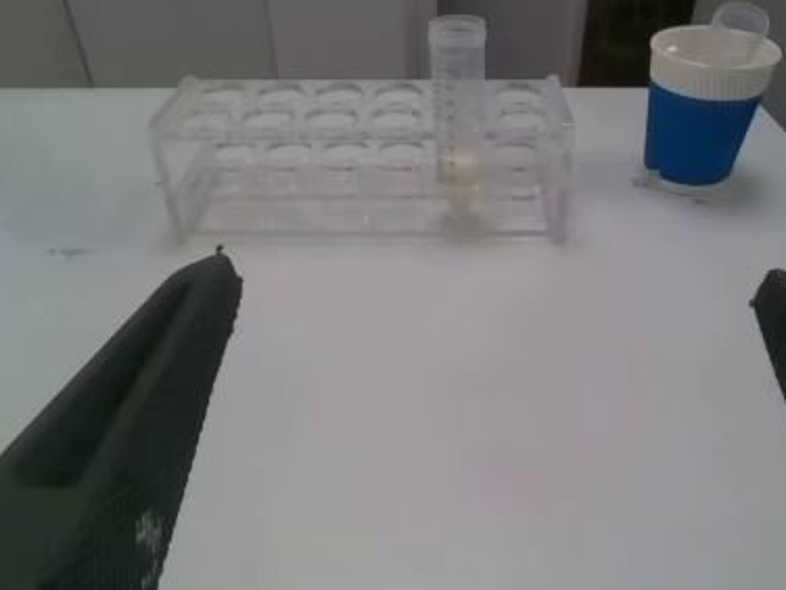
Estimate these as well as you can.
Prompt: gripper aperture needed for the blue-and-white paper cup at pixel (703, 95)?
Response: Roughly 63 millimeters.

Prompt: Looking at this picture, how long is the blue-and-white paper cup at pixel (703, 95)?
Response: 100 millimeters.

